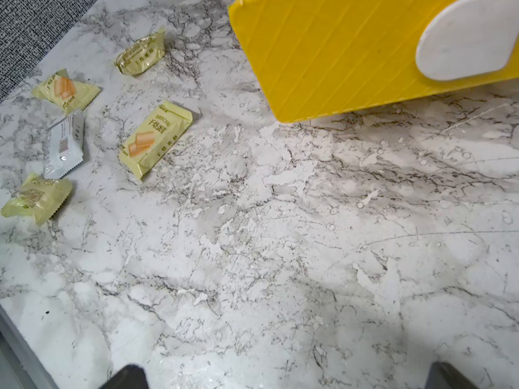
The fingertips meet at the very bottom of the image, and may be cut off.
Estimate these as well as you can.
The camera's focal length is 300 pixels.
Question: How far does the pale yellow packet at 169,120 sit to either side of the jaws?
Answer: Left 5.0 inches.

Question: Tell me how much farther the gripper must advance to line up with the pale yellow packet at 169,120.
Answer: About 10.4 inches.

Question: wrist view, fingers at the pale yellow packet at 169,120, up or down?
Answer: Up.

